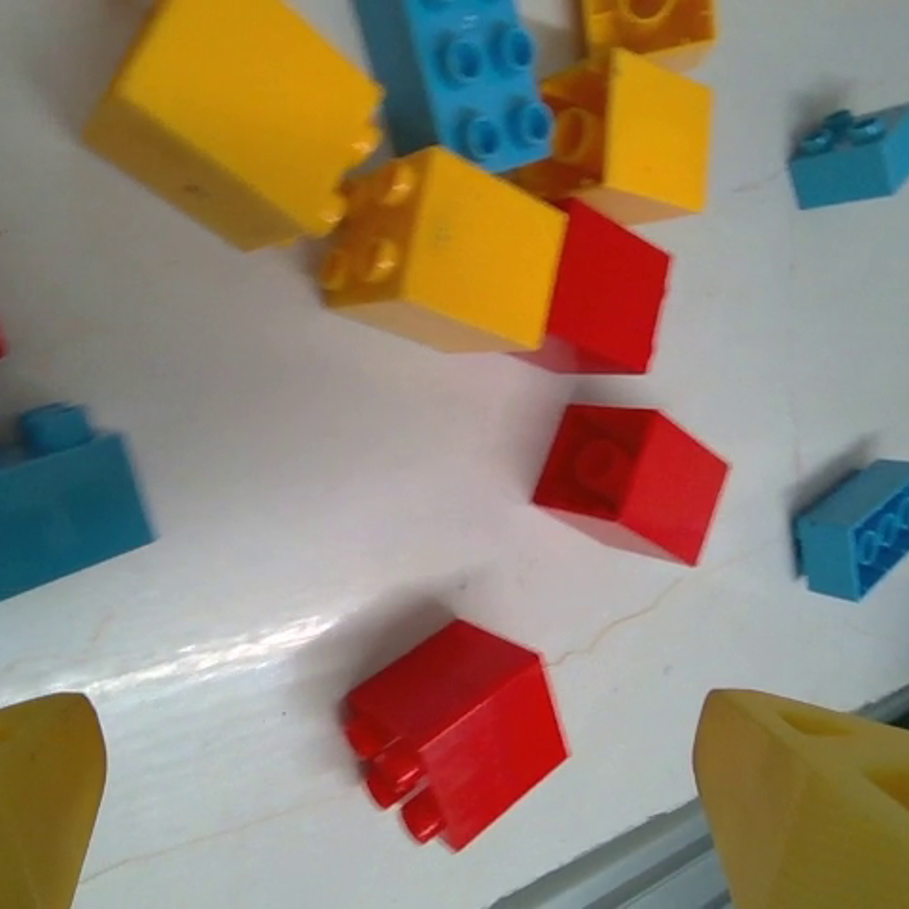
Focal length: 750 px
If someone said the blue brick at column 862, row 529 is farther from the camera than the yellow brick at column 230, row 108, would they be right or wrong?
right
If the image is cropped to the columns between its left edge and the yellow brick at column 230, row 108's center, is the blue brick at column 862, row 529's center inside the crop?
no
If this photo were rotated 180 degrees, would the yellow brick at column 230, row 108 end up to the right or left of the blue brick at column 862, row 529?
right
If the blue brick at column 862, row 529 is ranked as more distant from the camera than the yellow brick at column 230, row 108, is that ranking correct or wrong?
correct
